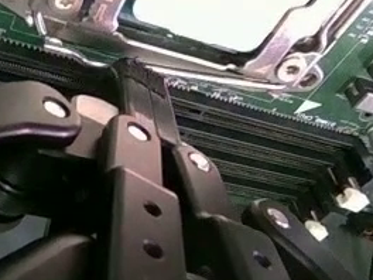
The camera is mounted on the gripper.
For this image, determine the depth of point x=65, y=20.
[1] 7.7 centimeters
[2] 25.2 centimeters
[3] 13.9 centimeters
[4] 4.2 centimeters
3
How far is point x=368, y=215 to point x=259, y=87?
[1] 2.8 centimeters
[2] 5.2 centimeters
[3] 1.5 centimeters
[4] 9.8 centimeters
4
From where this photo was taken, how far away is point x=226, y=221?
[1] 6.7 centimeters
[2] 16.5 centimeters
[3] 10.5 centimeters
3
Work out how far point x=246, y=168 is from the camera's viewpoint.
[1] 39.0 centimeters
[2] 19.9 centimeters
2
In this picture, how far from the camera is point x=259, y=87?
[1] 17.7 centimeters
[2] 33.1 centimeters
1
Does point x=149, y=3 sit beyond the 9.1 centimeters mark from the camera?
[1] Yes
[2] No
1
